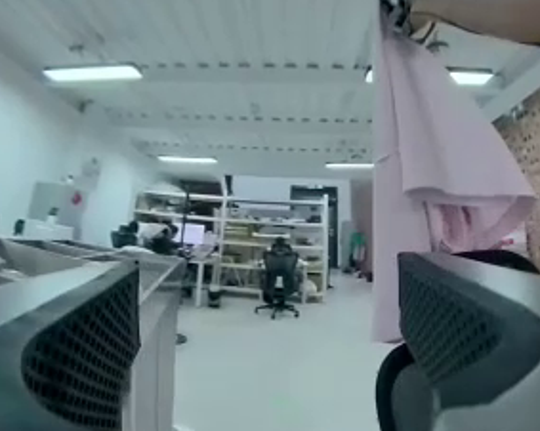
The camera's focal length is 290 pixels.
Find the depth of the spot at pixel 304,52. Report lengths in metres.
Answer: 2.477
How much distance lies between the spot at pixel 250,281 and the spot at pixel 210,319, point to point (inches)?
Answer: 70.1
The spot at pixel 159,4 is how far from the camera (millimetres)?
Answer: 1860
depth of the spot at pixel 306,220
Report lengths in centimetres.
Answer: 580.1
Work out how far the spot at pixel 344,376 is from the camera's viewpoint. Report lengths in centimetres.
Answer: 257.6
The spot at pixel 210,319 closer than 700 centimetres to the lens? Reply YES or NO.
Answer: YES
